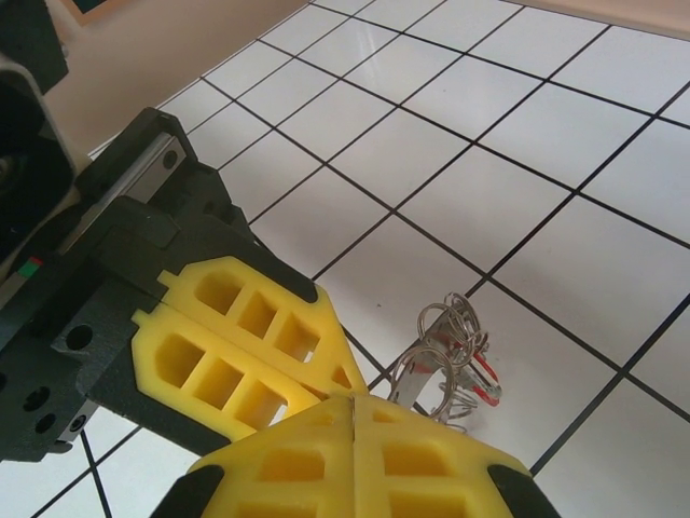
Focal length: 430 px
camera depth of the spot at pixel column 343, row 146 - 42.8 cm
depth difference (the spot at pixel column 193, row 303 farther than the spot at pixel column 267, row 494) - 4.8 cm
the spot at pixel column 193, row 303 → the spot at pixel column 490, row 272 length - 24.5 cm
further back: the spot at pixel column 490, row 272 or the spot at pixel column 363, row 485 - The spot at pixel column 490, row 272
